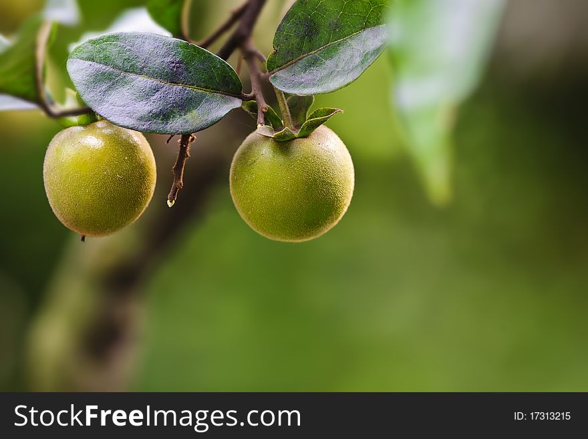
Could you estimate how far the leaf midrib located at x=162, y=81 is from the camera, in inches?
12.0 in
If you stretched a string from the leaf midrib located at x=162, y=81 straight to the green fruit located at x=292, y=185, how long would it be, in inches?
2.1 in
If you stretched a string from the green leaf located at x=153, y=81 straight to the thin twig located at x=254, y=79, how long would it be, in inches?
1.3 in
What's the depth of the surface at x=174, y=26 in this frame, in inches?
15.3 in
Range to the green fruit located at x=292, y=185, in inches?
12.4 in
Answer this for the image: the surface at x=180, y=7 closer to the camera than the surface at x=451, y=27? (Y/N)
N
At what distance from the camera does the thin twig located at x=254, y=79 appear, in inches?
12.1 in
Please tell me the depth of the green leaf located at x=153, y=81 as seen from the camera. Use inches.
12.0 in
